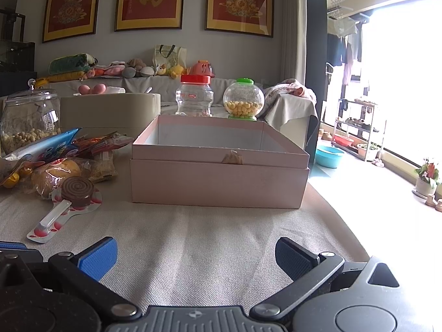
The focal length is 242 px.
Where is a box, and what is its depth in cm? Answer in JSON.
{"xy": [218, 166], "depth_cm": 26.7}
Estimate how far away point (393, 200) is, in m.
1.544
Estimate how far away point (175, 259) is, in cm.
18.4
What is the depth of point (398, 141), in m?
2.218
